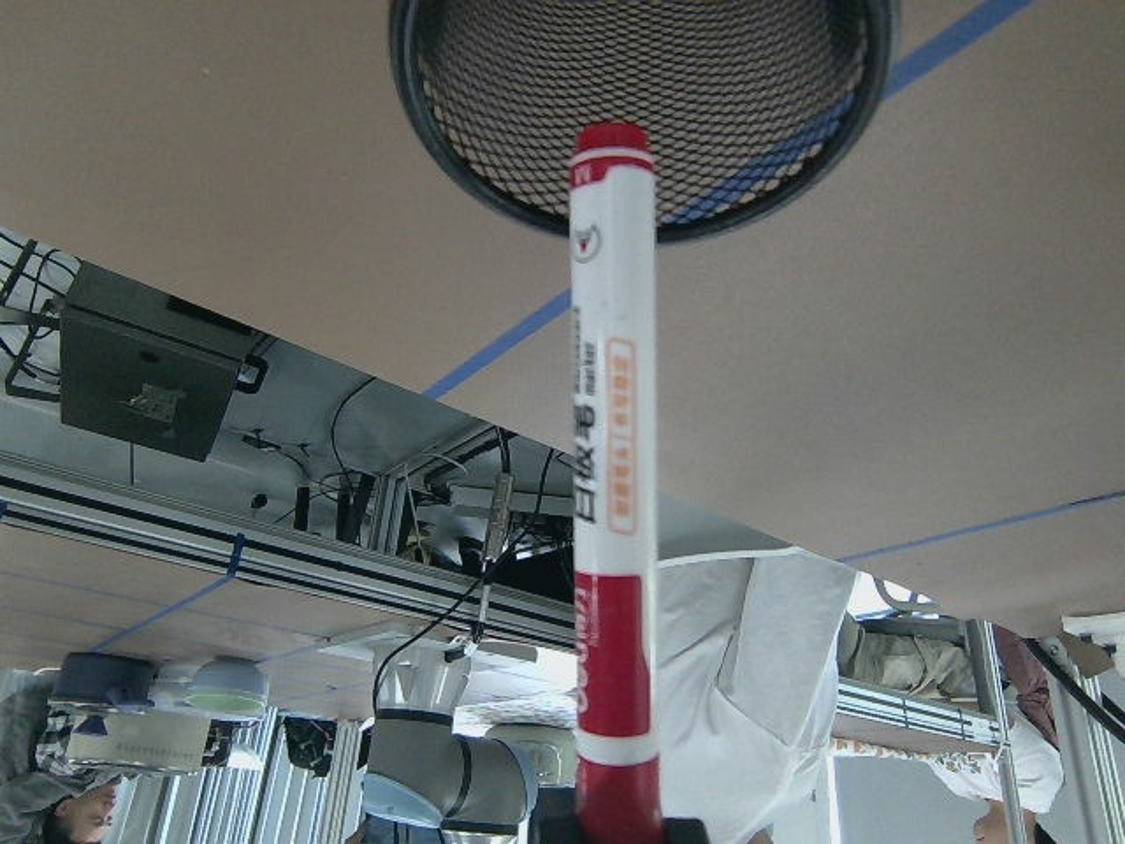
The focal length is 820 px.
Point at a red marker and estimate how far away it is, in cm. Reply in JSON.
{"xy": [610, 167], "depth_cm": 12.7}
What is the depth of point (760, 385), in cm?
47.6
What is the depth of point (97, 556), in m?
1.014
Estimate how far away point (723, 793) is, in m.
1.015
